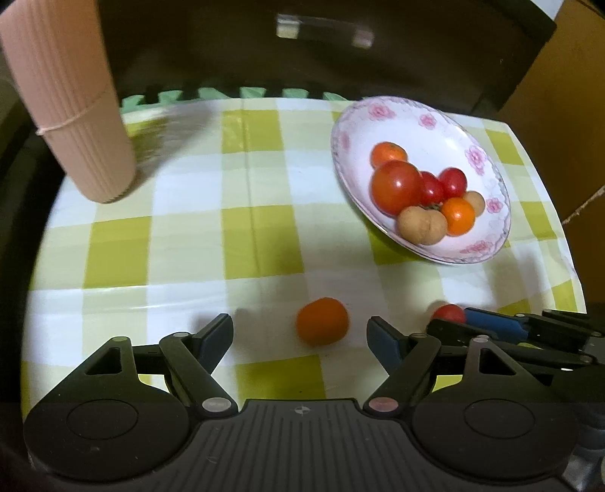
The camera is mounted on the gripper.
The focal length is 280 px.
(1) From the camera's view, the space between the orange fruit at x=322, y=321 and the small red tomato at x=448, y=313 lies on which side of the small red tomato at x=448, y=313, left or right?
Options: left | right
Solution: left
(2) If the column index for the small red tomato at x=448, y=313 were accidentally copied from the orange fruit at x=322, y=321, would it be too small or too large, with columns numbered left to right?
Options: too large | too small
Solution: too small
